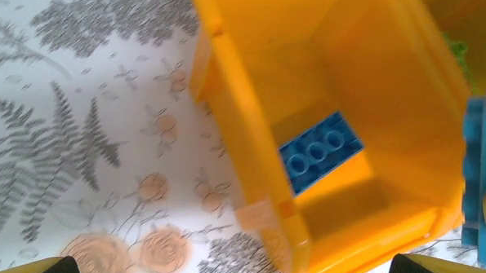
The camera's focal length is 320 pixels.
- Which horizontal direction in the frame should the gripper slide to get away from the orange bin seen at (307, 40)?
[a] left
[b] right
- a
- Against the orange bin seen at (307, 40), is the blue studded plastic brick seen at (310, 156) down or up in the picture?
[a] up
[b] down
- b
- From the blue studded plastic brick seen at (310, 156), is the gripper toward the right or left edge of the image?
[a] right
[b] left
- b
